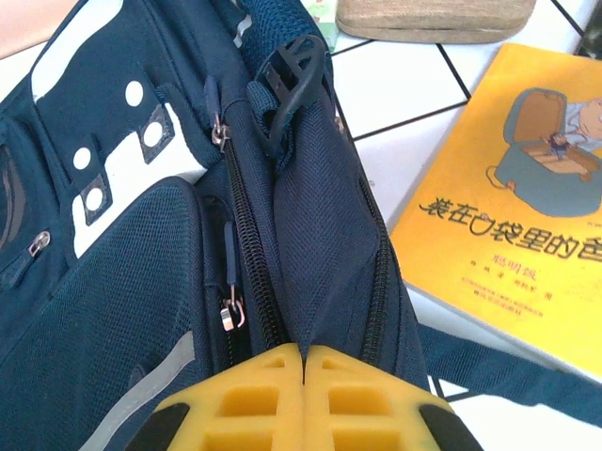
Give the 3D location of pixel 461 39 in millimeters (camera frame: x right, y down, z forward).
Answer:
(135, -157, 308)

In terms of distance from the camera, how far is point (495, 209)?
0.242 metres

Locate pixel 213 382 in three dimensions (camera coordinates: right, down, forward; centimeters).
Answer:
(-1.7, 3.0, 7.2)

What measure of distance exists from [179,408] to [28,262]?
0.820 feet

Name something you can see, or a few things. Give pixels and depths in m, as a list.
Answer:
- yellow picture book [508, 188]: 0.246 m

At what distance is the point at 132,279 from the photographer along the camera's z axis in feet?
0.556

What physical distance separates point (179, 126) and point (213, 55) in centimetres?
3.9

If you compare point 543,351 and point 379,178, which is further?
point 379,178

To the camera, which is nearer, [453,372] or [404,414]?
[404,414]

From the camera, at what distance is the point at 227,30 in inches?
7.45

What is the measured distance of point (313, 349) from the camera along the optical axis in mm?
87

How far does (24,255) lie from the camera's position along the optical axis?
0.841ft

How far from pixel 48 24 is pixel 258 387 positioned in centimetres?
60.0

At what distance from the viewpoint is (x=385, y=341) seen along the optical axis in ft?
0.361

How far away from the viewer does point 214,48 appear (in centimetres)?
18.1

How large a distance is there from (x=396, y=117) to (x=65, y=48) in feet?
0.836

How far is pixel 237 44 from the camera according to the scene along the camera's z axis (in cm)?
18.2
